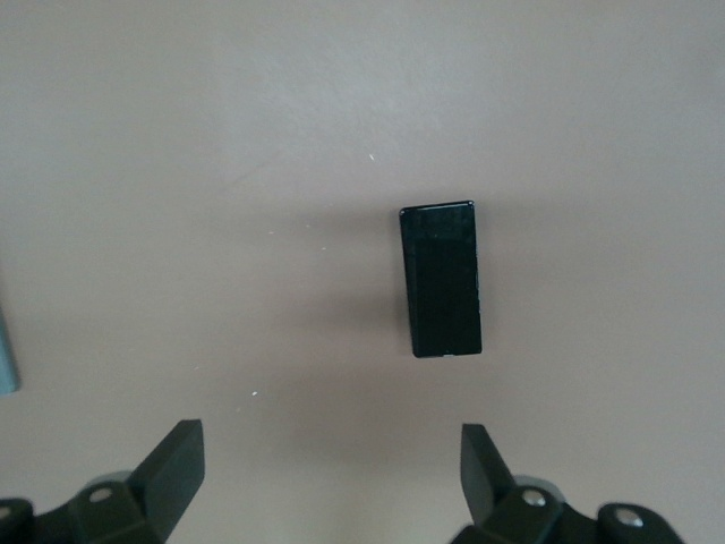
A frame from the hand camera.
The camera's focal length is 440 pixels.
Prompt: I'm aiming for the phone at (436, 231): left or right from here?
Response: Right

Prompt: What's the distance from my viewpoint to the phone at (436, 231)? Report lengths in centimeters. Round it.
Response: Roughly 42 cm

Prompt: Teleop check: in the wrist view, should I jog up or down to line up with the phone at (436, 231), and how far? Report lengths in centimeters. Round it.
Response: Up: 7 cm

